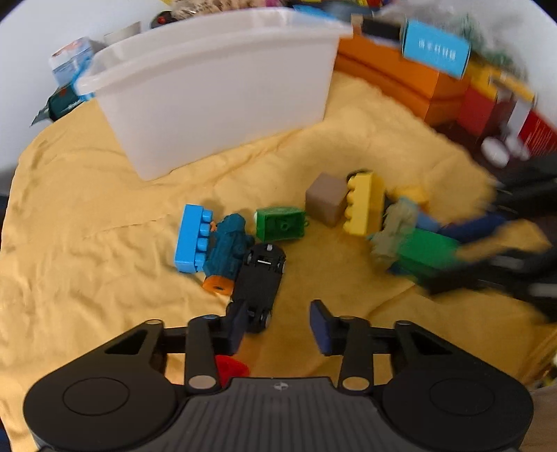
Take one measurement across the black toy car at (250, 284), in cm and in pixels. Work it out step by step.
Real size ≈ 2.9 cm
Edges: (235, 280), (276, 292)
Size in pixels = sqrt((276 - 235)^2 + (292 - 280)^2) = 43 px
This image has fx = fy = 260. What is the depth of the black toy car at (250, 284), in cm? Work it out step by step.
Distance from the camera = focal length * real size / size in pixels = 260 * 2.9 / 43 = 17.5 cm
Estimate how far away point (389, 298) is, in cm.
17.6
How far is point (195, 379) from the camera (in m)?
0.06
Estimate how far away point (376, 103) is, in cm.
31.7
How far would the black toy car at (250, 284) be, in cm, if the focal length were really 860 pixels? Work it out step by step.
Distance from the camera = focal length * real size / size in pixels = 860 * 2.9 / 43 = 58.0 cm
